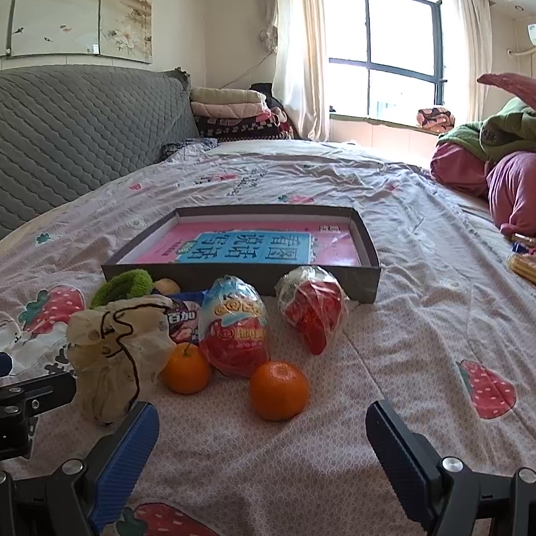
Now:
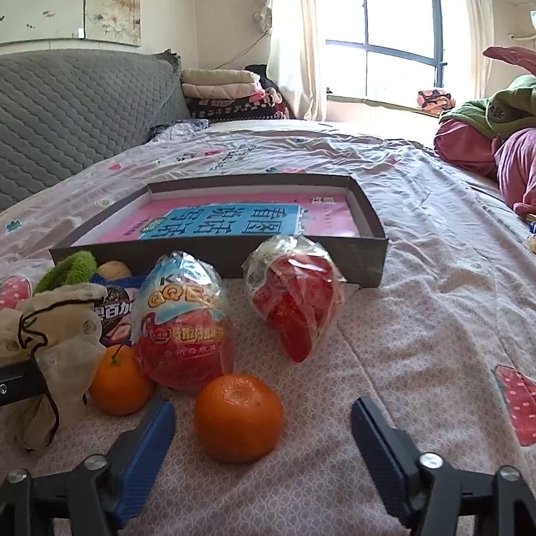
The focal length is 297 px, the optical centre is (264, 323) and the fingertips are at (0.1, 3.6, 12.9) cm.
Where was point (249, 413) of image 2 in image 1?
[290, 384]
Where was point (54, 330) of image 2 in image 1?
[137, 323]
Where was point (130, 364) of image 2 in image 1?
[198, 356]
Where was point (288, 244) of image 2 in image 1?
[310, 274]
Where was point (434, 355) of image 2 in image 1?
[412, 351]
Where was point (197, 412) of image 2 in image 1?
[252, 386]
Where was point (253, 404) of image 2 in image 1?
[291, 379]
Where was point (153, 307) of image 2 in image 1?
[219, 315]
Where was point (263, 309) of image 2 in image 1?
[293, 318]
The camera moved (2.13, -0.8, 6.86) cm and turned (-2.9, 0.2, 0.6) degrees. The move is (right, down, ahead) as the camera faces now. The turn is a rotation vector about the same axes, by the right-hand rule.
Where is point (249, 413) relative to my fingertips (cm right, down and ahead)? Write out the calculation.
In image 1: (290, 384)
Lens distortion: small
Without the rotation = (290, 384) rotated by (2.9, -0.2, -0.6) degrees = (289, 368)
Shift in y = 368 - 413 = -45 px
Pixels from centre = 368 - 323 = 45 px
Depth = (focal length * move down - pixels from centre * move ahead) / shift = (297 * (-0.8) - 45 * 6.86) / (-45) = (-237.6 - 308.7) / (-45) = -546.3 / (-45) = 12.1 cm
Right of the camera = (x - centre x) * depth / focal length = (249 - 264) * 12.1 / 297 = -0.6 cm
Down from the camera = (y - centre y) * depth / focal length = (413 - 323) * 12.1 / 297 = 3.7 cm
From the fingertips = (right, down, depth) - fingertips = (-0.6, 3.7, 12.1) - (0.1, 3.6, 12.9) = (-0.7, 0.1, -0.8) cm
If I closed now, would that point be between the fingertips? yes
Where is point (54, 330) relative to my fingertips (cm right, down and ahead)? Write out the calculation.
In image 1: (137, 323)
Lens distortion: too large to triangulate
Depth by eye ~ 12.0 cm
Right of the camera ~ -10.4 cm
Down from the camera ~ 0.3 cm
From the fingertips = (right, down, depth) - fingertips = (-10.4, 0.3, 12.0) - (0.1, 3.6, 12.9) = (-10.5, -3.3, -0.9) cm
If I closed now, would that point be between the fingertips? no
